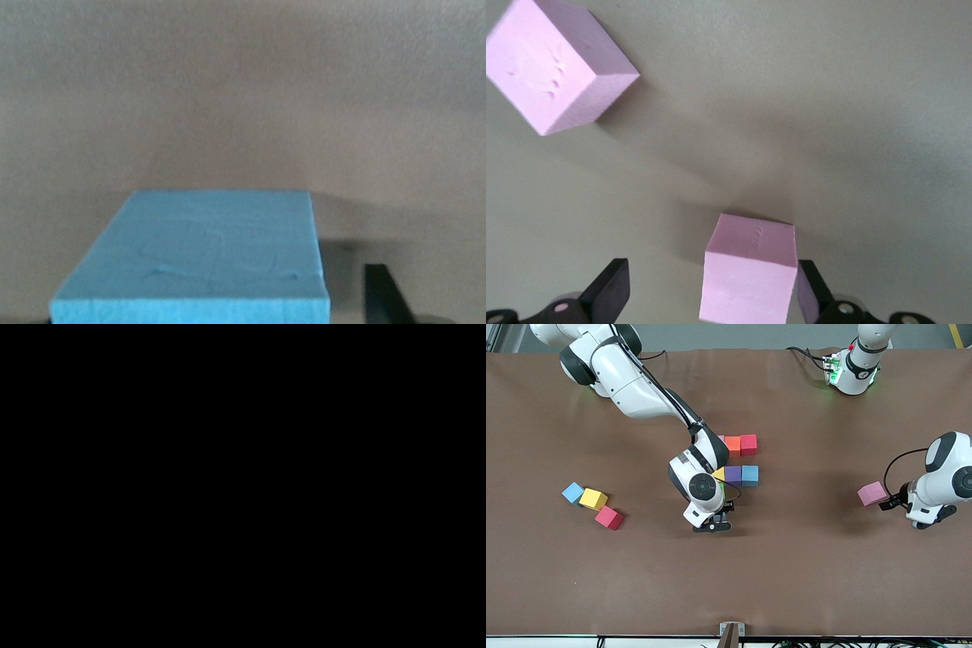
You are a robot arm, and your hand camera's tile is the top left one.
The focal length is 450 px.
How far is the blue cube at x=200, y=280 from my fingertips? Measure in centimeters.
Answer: 6.7
